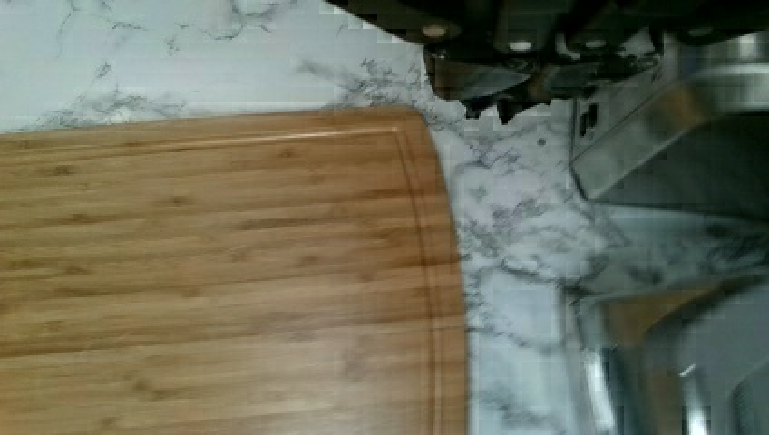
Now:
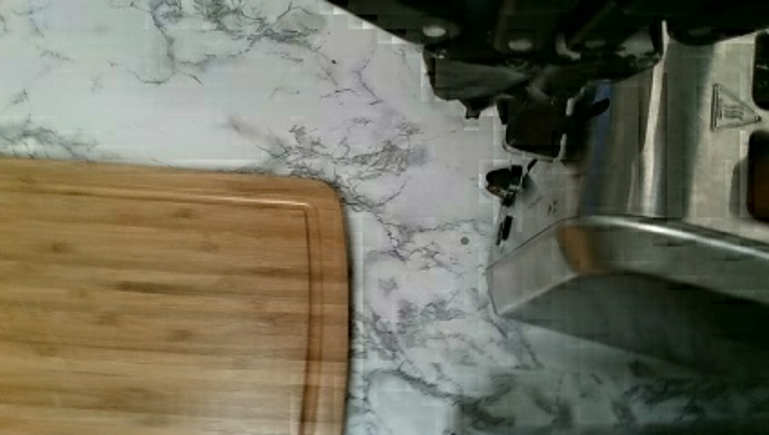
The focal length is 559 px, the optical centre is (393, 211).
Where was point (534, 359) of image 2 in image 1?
[622, 238]
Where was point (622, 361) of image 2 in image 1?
[703, 227]
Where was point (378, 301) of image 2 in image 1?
[472, 208]
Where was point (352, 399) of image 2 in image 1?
[466, 296]
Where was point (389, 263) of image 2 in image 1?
[475, 173]
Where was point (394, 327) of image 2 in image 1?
[491, 228]
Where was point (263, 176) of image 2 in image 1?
[348, 110]
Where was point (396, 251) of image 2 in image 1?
[480, 161]
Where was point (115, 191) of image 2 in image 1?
[218, 142]
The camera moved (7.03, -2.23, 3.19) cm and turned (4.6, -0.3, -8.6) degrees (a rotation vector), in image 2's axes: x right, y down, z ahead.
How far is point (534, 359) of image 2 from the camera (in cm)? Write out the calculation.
Match in image 1: (622, 238)
Lens distortion: small
With the camera's turn undone = (622, 238) rotated by (-4.6, 0.3, 8.6) degrees = (618, 318)
Shift in x = 618 − 534 = 84 px
Pixels from centre = 618 − 393 = 225 px
Depth = (focal length × move right − pixels from centre × move ahead) / shift = (559 × 7.03 − 225 × 3.19) / 84 = (3929.77 − 717.75) / 84 = 3212.02 / 84 = 38.2 cm
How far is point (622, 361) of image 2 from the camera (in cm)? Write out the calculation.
Match in image 1: (703, 227)
Lens distortion: small
With the camera's turn undone = (703, 227) rotated by (-4.6, 0.3, 8.6) degrees = (700, 319)
Shift in x = 700 − 622 = 78 px
Pixels from centre = 700 − 393 = 307 px
Depth = (focal length × move right − pixels from centre × move ahead) / shift = (559 × 7.03 − 307 × 3.19) / 78 = (3929.77 − 979.33) / 78 = 2950.44 / 78 = 37.8 cm
